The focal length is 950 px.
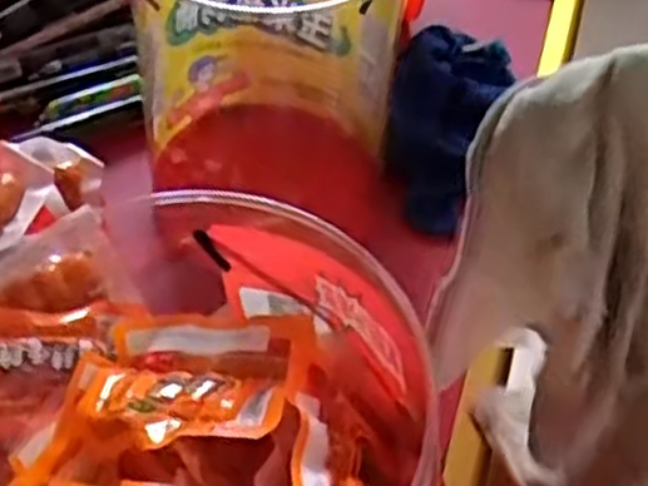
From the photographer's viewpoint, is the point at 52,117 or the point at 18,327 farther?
the point at 52,117

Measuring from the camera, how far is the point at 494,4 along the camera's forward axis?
28.97 inches

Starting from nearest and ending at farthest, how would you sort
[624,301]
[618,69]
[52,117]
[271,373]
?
[618,69] → [624,301] → [271,373] → [52,117]

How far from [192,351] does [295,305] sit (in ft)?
0.146

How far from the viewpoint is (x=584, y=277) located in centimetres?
30.6

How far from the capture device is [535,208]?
291 millimetres

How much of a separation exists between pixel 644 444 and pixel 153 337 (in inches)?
7.49

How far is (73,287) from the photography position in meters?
0.471

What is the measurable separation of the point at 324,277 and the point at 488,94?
292 millimetres

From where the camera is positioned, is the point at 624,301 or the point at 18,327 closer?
the point at 624,301

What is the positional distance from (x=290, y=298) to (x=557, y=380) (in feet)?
0.349

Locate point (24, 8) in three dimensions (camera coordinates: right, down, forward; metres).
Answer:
(-0.203, -0.159, 0.621)

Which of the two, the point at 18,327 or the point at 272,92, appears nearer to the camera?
the point at 18,327

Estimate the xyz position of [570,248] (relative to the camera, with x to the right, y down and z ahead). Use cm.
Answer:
(7.6, 0.1, 29.9)

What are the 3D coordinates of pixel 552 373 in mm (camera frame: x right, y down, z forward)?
(81, 45, 353)

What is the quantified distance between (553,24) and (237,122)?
1.121 ft

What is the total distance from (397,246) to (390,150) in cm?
6.2

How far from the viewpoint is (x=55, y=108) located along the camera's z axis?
583 mm

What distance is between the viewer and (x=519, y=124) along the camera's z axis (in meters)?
0.281

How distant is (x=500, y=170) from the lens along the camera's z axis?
28.7 centimetres

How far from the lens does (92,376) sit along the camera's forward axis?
1.286ft

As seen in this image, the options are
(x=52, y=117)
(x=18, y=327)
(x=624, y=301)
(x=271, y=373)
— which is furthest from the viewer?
(x=52, y=117)

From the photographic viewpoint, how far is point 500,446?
1.474 ft
